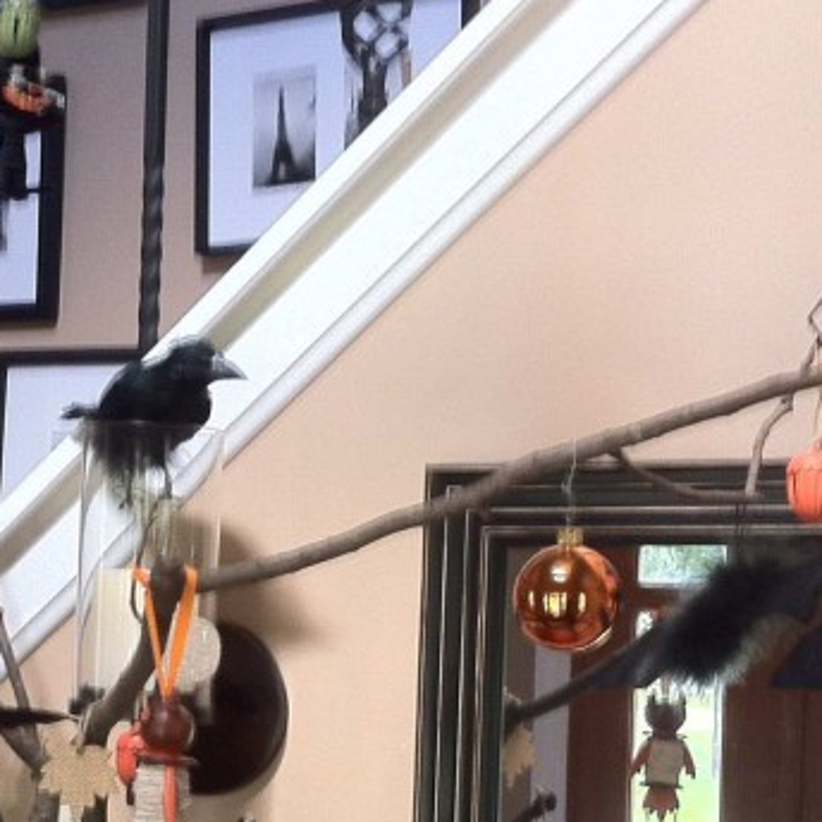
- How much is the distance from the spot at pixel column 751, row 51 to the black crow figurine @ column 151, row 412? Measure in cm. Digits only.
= 57
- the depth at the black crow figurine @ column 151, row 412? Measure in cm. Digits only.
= 243
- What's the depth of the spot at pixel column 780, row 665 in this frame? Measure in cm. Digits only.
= 240
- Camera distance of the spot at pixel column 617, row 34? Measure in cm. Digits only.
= 247
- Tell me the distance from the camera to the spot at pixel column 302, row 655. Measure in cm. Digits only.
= 260
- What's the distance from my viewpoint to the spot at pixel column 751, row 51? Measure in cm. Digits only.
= 243
